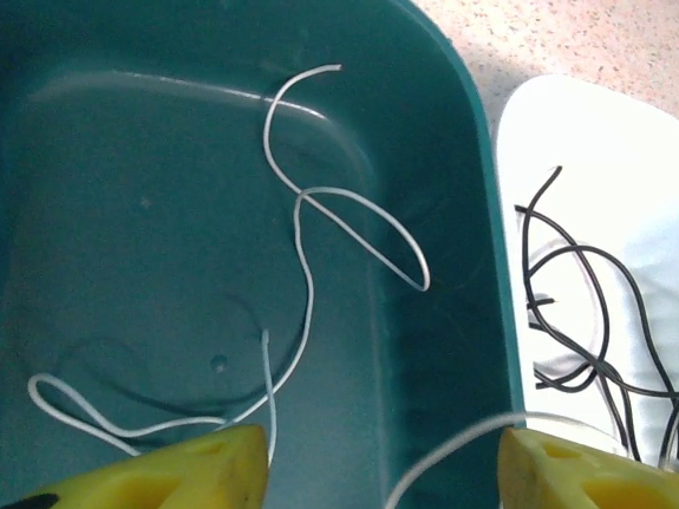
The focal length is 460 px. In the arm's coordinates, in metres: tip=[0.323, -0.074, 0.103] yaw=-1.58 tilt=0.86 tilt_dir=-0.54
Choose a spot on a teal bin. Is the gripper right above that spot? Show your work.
Teal bin: pixel (148, 265)
Spot straight below the gripper: (262, 425)
Offset right in the image ≈ -0.043 m
Offset up in the image ≈ 0.054 m
Image right, in the arm's axes = (cos(yaw), sin(yaw)) = (cos(-1.58), sin(-1.58)) = (-0.009, -1.000)
Image up, in the arm's axes = (-sin(yaw), cos(yaw)) = (1.000, -0.009)
Move = offset right × image right + offset up × image up = -0.043 × (-0.009, -1.000) + 0.054 × (1.000, -0.009) = (0.054, 0.043) m
Target = tip + move = (0.323, -0.074) + (0.054, 0.043) = (0.377, -0.031) m
Distance to move = √(0.054² + 0.043²) = 0.069 m
Lined up (within 0.02 m)? 0.069 ≥ 0.02, so no
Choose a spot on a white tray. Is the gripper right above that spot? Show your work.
White tray: pixel (637, 194)
Spot straight below the gripper: (262, 425)
Offset right in the image ≈ 0.203 m
Offset up in the image ≈ 0.125 m
Image right, in the arm's axes = (cos(yaw), sin(yaw)) = (cos(-1.58), sin(-1.58)) = (-0.009, -1.000)
Image up, in the arm's axes = (-sin(yaw), cos(yaw)) = (1.000, -0.009)
Move = offset right × image right + offset up × image up = 0.203 × (-0.009, -1.000) + 0.125 × (1.000, -0.009) = (0.123, -0.204) m
Target = tip + move = (0.323, -0.074) + (0.123, -0.204) = (0.446, -0.278) m
Distance to move = √(0.123² + (-0.204)²) = 0.238 m
Lined up (within 0.02 m)? 0.238 ≥ 0.02, so no
